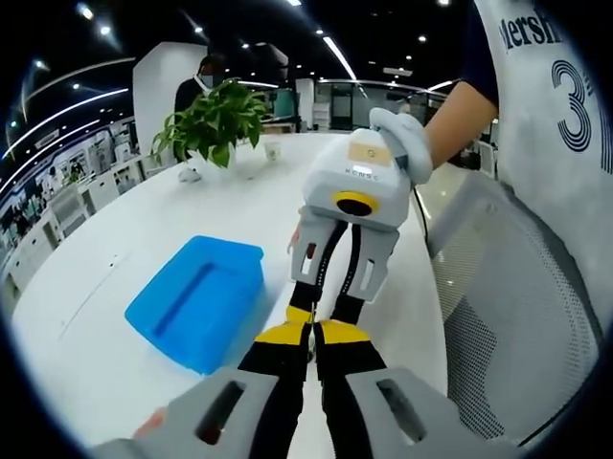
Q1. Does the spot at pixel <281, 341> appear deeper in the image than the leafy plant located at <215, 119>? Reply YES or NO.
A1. NO

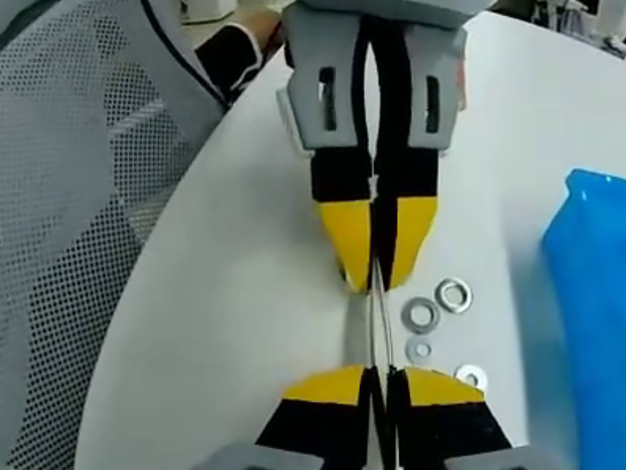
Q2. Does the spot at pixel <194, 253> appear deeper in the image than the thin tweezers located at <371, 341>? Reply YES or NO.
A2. YES

